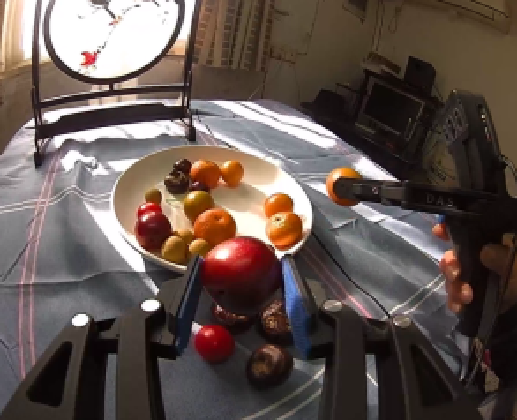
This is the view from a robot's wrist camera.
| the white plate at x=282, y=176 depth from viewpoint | 0.370 metres. |
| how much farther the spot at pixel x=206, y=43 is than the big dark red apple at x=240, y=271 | 0.776 metres. |
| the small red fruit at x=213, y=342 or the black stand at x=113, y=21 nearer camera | The small red fruit. |
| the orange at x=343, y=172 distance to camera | 0.207 metres. |
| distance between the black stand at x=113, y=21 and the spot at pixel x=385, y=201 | 0.530 metres. |
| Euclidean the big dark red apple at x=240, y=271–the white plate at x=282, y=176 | 0.279 metres. |
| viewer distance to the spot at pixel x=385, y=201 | 0.165 metres. |
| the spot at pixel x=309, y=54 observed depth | 1.278 metres. |
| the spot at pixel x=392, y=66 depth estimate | 1.213 metres. |
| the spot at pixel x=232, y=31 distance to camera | 0.861 metres. |
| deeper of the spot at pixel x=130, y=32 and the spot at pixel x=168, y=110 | The spot at pixel x=168, y=110. |
